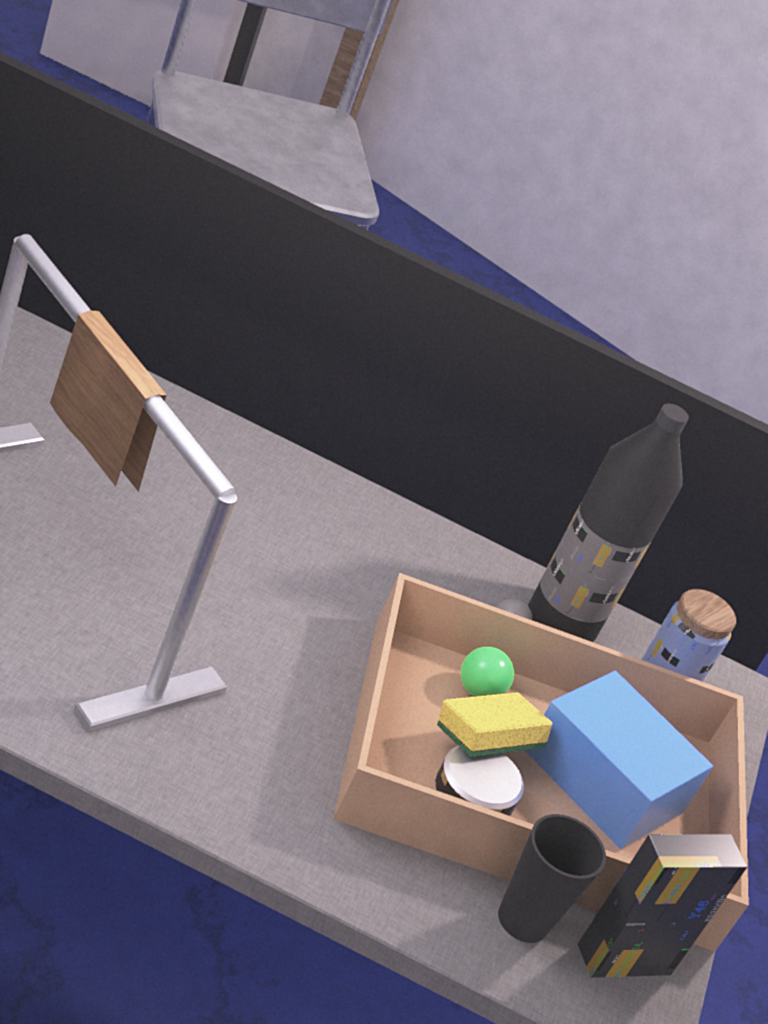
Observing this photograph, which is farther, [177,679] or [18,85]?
[18,85]

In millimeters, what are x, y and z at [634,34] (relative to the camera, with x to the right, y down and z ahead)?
(564, -1076, 4173)

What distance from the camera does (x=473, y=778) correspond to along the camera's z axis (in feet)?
6.026

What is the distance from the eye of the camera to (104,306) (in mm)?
2467

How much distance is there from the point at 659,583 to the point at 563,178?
2.181m

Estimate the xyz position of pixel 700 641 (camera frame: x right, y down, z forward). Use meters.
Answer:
(0.338, 0.138, 1.981)

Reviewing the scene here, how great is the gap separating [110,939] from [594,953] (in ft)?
3.808

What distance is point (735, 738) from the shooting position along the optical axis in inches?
77.52

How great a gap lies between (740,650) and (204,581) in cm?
96.7

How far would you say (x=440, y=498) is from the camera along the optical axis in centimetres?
245.9

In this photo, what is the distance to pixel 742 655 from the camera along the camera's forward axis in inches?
95.98

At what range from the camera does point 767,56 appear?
4.015m

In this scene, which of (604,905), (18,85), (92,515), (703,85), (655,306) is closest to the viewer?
(604,905)

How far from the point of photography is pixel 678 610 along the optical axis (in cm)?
199.4

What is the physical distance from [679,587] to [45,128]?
100.5 cm

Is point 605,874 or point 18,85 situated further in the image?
point 18,85

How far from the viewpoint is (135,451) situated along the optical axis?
1790mm

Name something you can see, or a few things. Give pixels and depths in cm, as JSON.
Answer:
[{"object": "bottle", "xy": [612, 528], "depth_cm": 199.9}, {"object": "box", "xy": [661, 904], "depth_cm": 168.4}]
